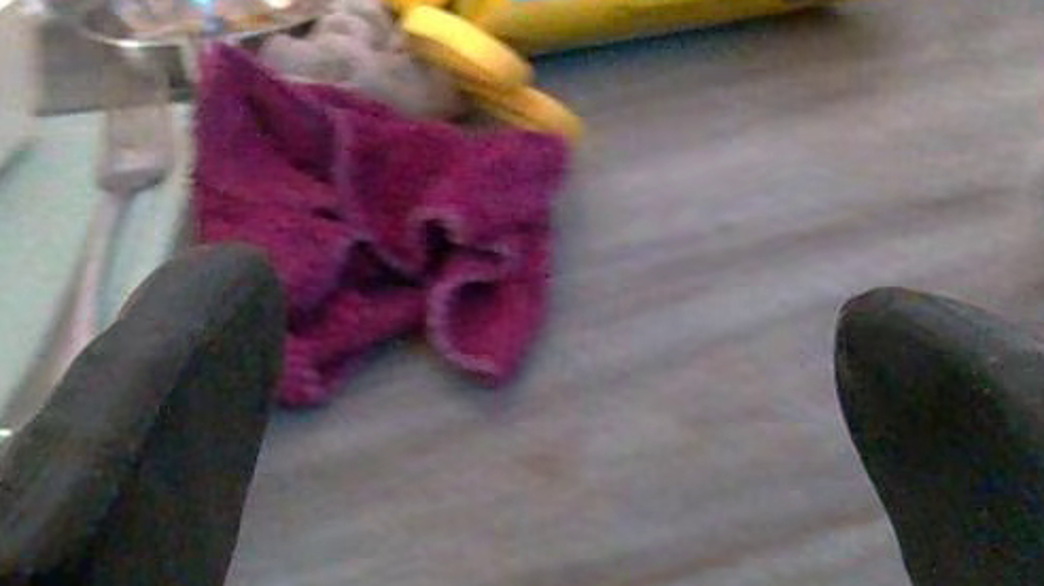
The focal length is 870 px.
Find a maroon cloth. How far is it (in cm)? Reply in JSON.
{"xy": [397, 226], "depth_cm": 24.0}
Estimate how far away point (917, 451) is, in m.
0.085
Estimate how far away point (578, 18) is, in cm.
37.0
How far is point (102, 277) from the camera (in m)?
0.230
